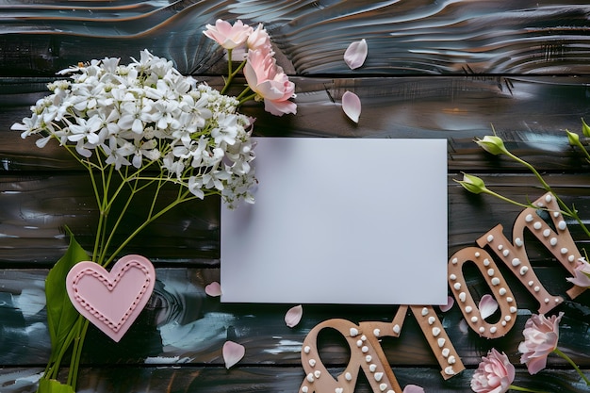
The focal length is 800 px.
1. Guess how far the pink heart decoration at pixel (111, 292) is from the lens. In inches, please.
Approximately 20.4 inches.
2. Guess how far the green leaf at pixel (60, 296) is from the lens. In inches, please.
Approximately 20.6 inches.
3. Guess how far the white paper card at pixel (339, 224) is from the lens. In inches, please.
Approximately 21.3 inches.
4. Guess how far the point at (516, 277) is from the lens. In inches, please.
Approximately 21.3 inches.
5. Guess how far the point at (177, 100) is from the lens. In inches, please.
Approximately 19.4 inches.
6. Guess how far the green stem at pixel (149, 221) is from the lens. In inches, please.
Approximately 20.6 inches.
